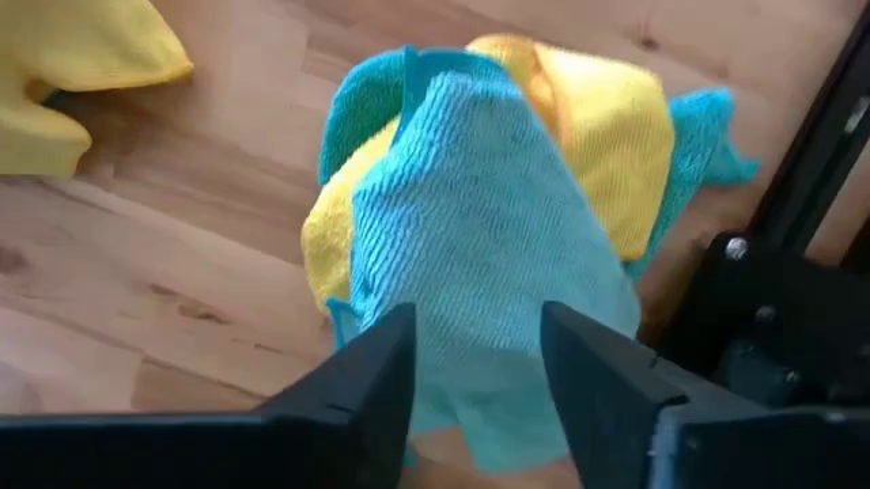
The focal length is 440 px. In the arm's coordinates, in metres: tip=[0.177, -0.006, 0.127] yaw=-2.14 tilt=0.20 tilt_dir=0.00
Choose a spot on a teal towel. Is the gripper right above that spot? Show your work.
Teal towel: at (475, 232)
Going straight down, the gripper lands at: (487, 274)
Offset right in the image ≈ -0.004 m
Offset up in the image ≈ 0.014 m
Image right, in the arm's axes = (cos(yaw), sin(yaw)) = (cos(-2.14), sin(-2.14)) = (-0.539, -0.842)
Image up, in the arm's axes = (-sin(yaw), cos(yaw)) = (0.842, -0.539)
Move = offset right × image right + offset up × image up = -0.004 × (-0.539, -0.842) + 0.014 × (0.842, -0.539) = (0.014, -0.004) m
New position = tip + move = (0.177, -0.006) + (0.014, -0.004) = (0.191, -0.010) m
Distance to move = √(0.014² + (-0.004)²) = 0.015 m
Lined up (within 0.02 m)? 0.015 < 0.02, so yes
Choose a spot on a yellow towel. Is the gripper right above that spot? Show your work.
Yellow towel: at (597, 110)
Going straight down, the gripper lands at: (487, 274)
Offset right in the image ≈ 0.044 m
Offset up in the image ≈ 0.059 m
Image right, in the arm's axes = (cos(yaw), sin(yaw)) = (cos(-2.14), sin(-2.14)) = (-0.539, -0.842)
Image up, in the arm's axes = (-sin(yaw), cos(yaw)) = (0.842, -0.539)
Move = offset right × image right + offset up × image up = 0.044 × (-0.539, -0.842) + 0.059 × (0.842, -0.539) = (0.026, -0.069) m
New position = tip + move = (0.177, -0.006) + (0.026, -0.069) = (0.203, -0.075) m
Distance to move = √(0.026² + (-0.069)²) = 0.074 m
Lined up (within 0.02 m)? 0.074 ≥ 0.02, so no
